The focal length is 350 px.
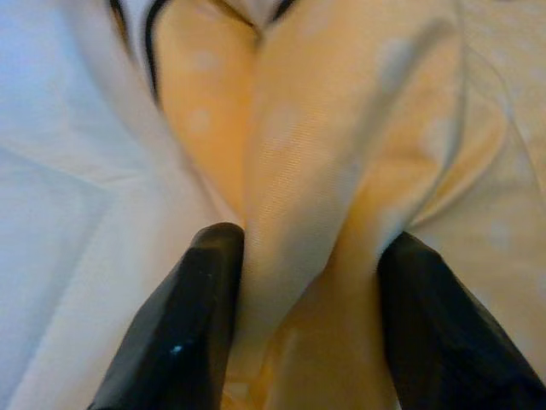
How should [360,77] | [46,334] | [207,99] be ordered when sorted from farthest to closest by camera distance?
[207,99]
[46,334]
[360,77]

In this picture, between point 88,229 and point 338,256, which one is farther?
point 88,229

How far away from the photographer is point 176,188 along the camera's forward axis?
121 mm

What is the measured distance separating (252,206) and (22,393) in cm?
7.7

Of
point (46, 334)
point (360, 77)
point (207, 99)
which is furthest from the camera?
point (207, 99)

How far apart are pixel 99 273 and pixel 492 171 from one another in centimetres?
13.1

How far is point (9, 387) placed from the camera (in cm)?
8.9

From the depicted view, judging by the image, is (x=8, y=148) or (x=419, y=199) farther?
(x=8, y=148)

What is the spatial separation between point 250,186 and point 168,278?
2.9cm

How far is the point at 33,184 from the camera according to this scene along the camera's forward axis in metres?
0.12

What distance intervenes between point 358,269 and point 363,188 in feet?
0.06

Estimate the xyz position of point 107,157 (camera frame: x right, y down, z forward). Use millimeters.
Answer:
(-63, -19, 127)

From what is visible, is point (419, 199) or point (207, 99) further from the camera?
point (207, 99)

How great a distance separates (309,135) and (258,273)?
3.3 cm

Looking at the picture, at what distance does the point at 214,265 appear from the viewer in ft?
0.23

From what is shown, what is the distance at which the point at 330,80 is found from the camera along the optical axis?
0.07 m

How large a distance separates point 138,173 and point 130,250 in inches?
1.21

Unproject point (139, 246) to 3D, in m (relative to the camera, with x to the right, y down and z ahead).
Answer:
(-0.044, 0.012, 0.109)

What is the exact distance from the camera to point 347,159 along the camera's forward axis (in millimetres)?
73

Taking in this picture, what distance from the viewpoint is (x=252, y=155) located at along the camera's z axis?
3.41 inches

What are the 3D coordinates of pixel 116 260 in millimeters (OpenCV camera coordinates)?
(-50, 16, 106)

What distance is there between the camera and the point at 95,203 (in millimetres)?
117

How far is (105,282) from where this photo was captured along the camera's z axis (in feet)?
0.33
